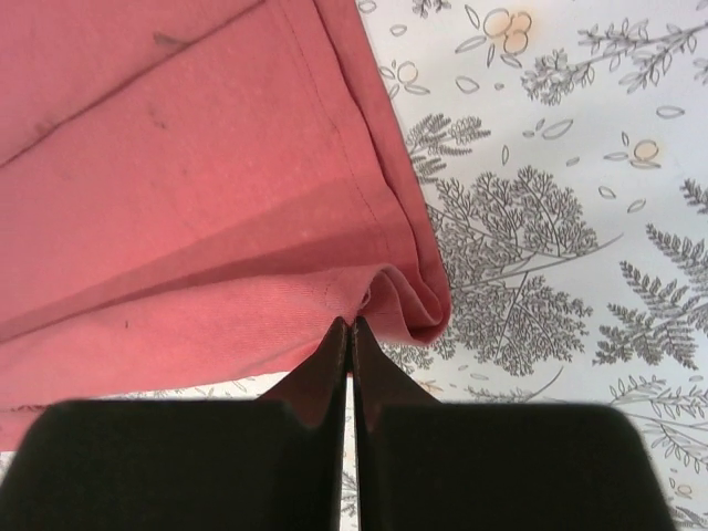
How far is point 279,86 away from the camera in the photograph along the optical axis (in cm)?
19.2

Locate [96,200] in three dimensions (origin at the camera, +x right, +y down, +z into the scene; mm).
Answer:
(-158, -43, 264)

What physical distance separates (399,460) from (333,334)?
0.299ft

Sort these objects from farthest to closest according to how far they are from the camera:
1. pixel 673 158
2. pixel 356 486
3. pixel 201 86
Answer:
pixel 201 86, pixel 673 158, pixel 356 486

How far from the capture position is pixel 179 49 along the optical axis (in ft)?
0.655

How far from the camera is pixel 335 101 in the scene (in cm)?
18.6

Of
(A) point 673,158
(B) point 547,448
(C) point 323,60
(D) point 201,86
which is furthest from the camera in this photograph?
(D) point 201,86

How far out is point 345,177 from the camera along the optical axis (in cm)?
20.0

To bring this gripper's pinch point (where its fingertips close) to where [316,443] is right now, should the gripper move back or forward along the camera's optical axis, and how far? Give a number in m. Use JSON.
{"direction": "back", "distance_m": 0.102}

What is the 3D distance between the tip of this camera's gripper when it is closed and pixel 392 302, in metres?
0.032

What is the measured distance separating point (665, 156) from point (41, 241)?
1.189ft

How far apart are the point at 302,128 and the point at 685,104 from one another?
0.481 feet

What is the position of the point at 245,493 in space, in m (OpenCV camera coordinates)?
(-0.008, 0.016, 0.030)

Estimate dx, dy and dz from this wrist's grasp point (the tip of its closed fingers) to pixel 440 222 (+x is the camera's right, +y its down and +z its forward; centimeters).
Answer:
(4.1, -4.1, 4.9)

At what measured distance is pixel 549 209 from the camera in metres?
0.179

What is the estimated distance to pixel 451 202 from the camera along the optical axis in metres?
0.192

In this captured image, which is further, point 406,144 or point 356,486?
point 406,144

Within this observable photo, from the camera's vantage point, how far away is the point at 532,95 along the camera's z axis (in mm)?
162

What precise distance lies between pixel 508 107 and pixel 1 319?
42.4 cm

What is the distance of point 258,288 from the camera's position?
0.659 feet

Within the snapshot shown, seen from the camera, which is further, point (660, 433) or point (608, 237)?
point (660, 433)

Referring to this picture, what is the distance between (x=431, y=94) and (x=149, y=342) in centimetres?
19.6

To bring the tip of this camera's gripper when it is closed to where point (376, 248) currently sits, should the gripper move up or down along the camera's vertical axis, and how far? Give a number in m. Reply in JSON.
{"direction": "up", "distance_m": 0.030}

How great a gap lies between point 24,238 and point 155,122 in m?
0.164

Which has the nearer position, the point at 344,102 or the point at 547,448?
the point at 547,448

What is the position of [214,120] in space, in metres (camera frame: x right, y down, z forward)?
(-0.068, -0.073, 0.210)

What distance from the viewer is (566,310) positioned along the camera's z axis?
19.7cm
